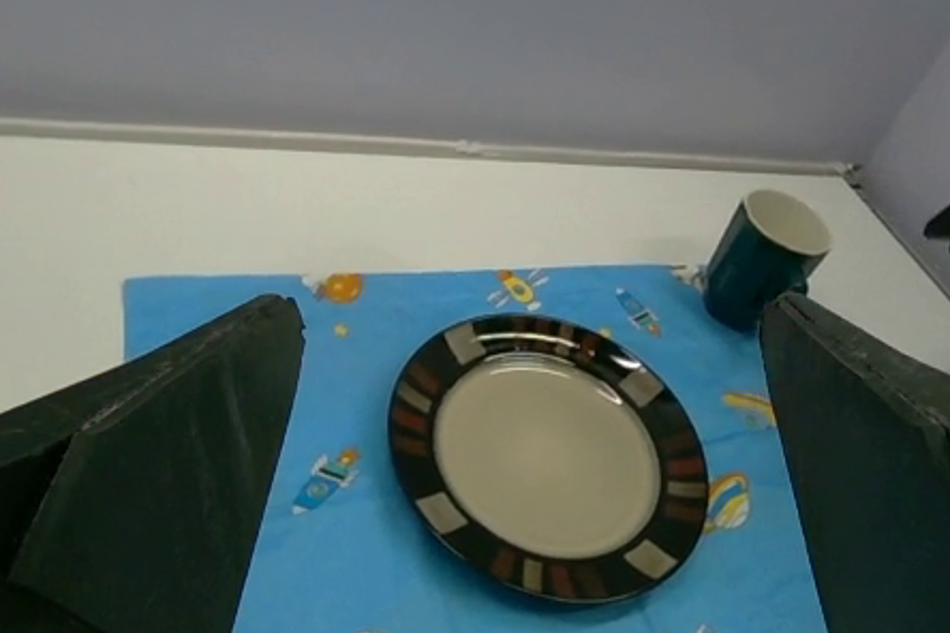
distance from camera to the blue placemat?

461 mm

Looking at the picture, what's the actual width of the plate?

218 mm

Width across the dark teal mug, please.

76 mm

